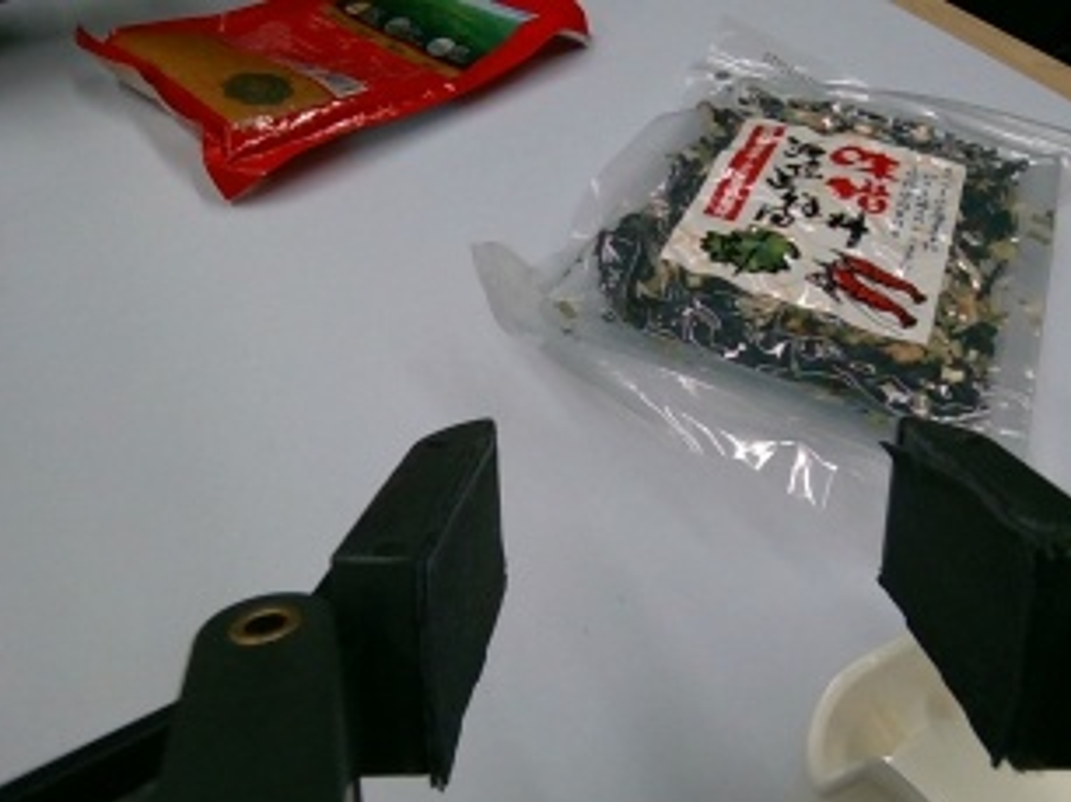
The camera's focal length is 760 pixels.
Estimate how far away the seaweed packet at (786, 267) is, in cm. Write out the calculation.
Physical size ≈ 17.5 cm
Endpoints: (586, 204), (1037, 347)
Size in the image = √((1037 - 586)² + (347 - 204)²) = 473 px
Distance = focal length × physical size / size in the image = 760 × 17.5 / 473 = 28.1 cm
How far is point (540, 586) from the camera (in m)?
0.214
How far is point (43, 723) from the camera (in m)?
0.188
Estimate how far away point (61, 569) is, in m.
0.214
